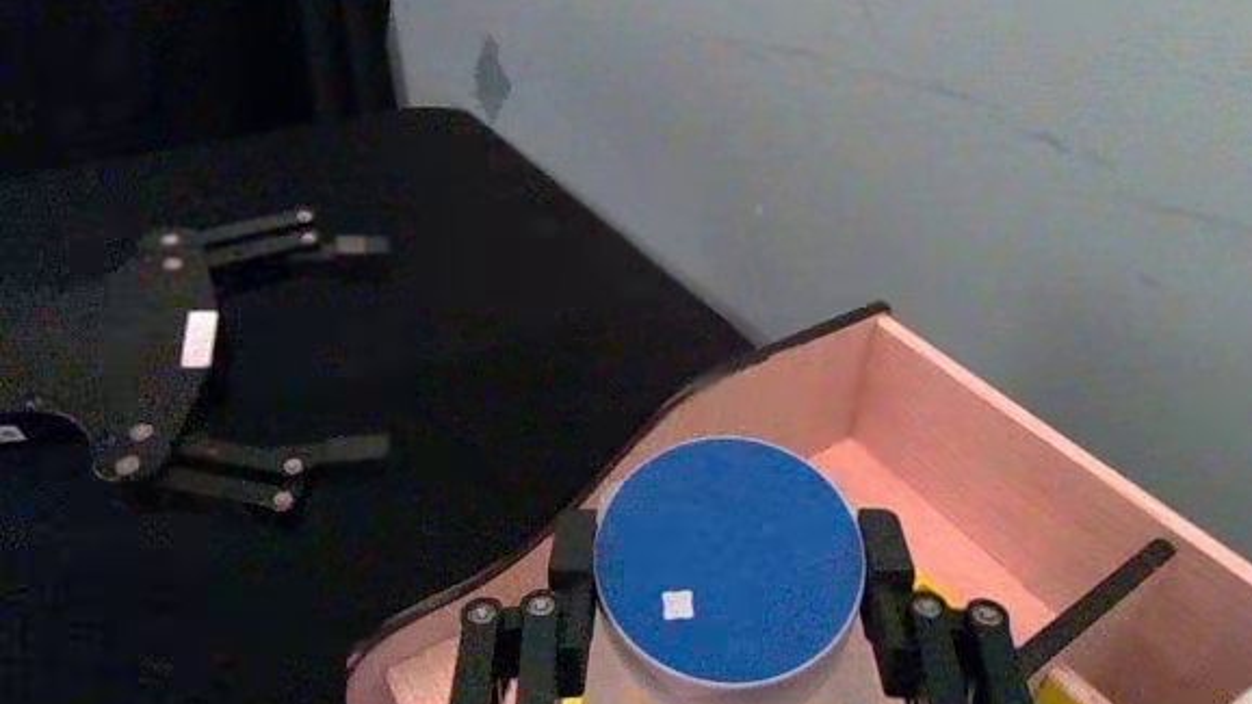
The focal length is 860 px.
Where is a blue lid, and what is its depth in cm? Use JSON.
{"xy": [728, 544], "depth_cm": 14.6}
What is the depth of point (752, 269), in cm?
49.4
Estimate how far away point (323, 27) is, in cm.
81.4
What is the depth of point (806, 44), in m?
0.406
